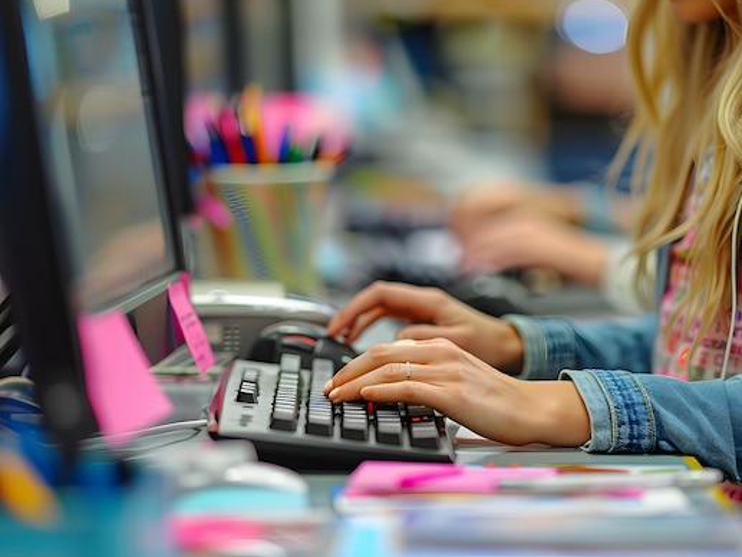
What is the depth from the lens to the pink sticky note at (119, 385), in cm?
124.8
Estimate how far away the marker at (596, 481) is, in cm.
121.4
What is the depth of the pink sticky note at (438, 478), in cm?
122.5
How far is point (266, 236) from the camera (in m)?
1.837
